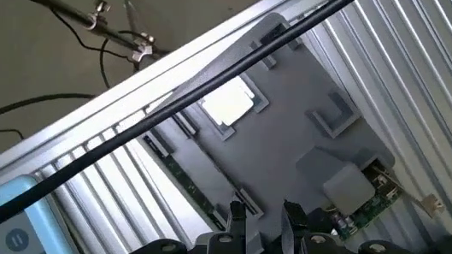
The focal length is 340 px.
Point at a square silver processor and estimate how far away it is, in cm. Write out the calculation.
Pixel: (348, 189)
Opposite edges: (335, 174), (362, 205)
Apparent size = sqrt((362 - 335)^2 + (205 - 174)^2) = 41 px
True size ≈ 2.8 cm
Distance from the camera = focal length * true size / apparent size = 340 * 2.8 / 41 = 23.2 cm
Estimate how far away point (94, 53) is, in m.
1.19
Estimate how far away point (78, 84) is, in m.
1.19
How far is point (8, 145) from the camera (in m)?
1.18
